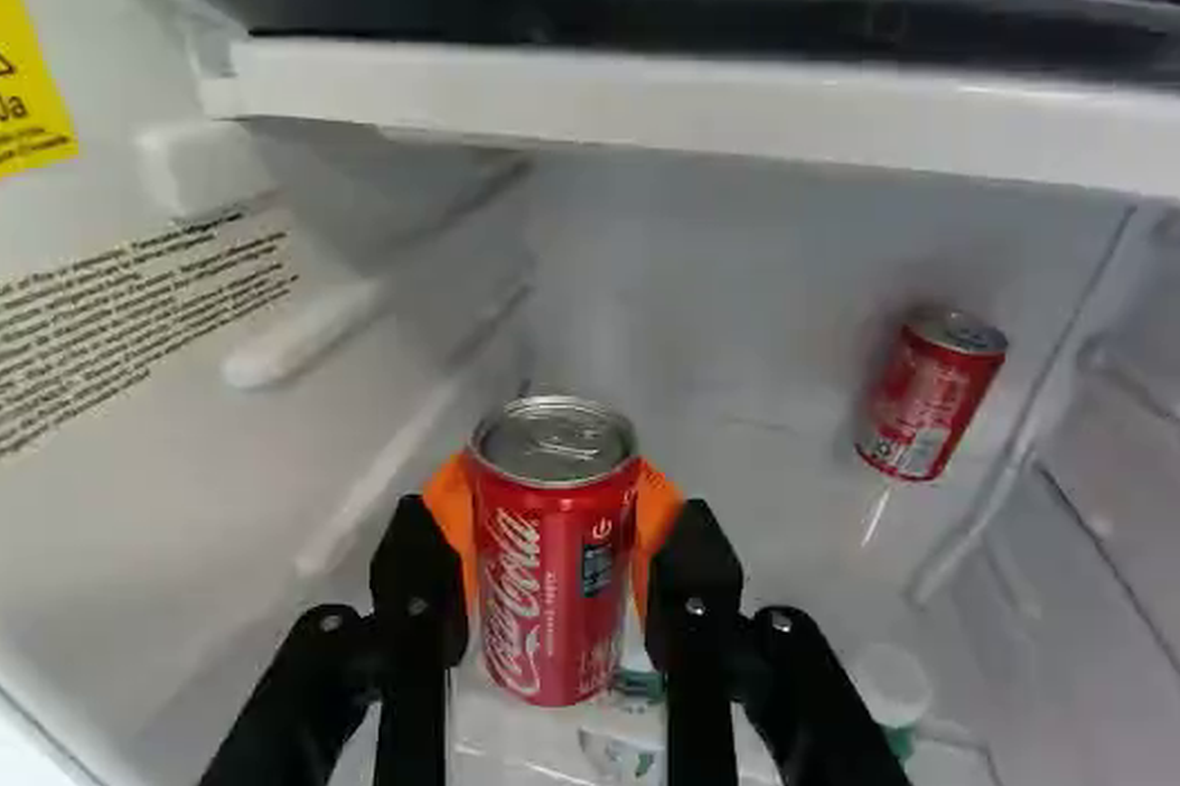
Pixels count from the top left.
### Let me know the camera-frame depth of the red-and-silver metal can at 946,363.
316mm from the camera.

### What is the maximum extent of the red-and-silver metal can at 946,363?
It measures roughly 112mm.

